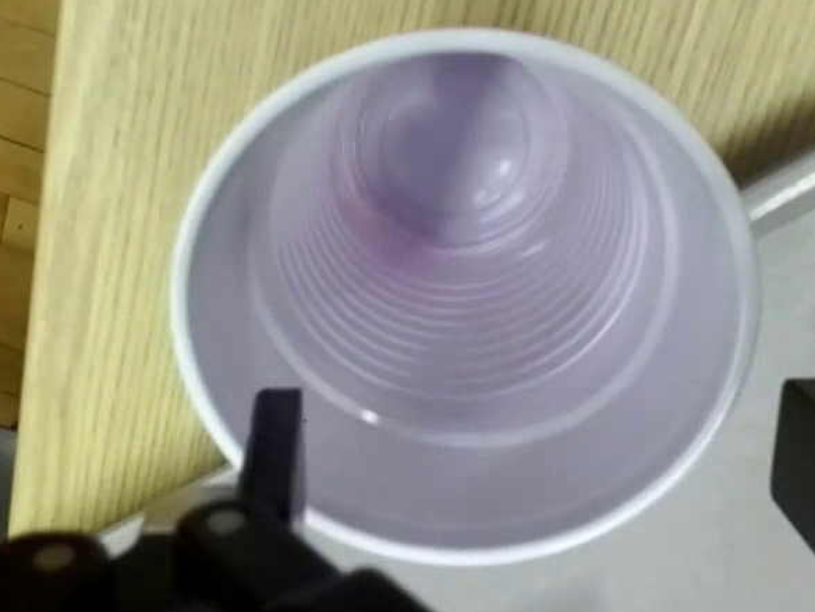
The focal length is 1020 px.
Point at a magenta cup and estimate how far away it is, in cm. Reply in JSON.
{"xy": [464, 259], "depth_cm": 26.3}
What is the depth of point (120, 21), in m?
0.27
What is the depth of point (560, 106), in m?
0.25
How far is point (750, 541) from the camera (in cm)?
30.5
